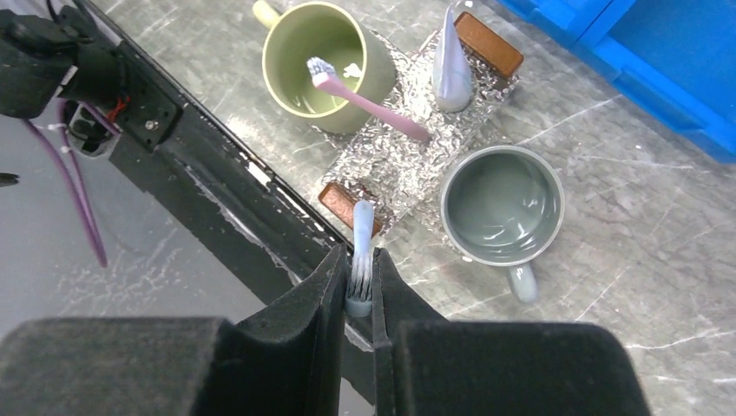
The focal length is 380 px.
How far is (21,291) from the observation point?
522mm

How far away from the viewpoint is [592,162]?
1.125 ft

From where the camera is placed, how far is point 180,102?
43.3 centimetres

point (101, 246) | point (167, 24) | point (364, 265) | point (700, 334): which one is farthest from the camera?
point (101, 246)

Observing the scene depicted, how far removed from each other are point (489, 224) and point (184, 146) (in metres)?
0.354

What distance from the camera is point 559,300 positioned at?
0.363 meters

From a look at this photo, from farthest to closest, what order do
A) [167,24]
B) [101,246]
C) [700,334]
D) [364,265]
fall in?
[101,246] → [167,24] → [700,334] → [364,265]

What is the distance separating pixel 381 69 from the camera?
0.319 meters

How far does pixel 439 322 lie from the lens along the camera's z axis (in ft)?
0.107

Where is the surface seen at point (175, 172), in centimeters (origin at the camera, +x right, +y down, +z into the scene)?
(-23.4, -4.0, 44.1)

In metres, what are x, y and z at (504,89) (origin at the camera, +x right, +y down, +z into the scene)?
(0.101, -0.091, 0.293)

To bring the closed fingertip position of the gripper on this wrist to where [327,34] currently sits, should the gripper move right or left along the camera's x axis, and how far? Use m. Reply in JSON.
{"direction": "left", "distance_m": 0.039}

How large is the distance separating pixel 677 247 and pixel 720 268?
38 mm

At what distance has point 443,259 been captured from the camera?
38.5 centimetres

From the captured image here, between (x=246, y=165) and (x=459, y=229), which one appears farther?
(x=246, y=165)

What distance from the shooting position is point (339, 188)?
32.8 centimetres

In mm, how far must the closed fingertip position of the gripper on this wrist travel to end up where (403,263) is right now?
252

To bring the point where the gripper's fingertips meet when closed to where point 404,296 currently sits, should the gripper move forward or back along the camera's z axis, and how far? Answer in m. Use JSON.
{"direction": "back", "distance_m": 0.058}

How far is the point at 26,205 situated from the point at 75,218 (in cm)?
8.3

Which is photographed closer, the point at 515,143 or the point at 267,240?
the point at 515,143

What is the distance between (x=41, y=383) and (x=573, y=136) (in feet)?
1.266

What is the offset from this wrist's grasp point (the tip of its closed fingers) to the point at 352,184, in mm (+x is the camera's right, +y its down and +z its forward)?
(-13, -38, 179)

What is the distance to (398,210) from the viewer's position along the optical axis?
1.055ft

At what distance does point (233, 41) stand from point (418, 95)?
236mm

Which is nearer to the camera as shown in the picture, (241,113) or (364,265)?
(364,265)

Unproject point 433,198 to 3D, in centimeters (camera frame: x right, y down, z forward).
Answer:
(5.9, -0.7, 37.9)

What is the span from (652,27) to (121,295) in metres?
0.648
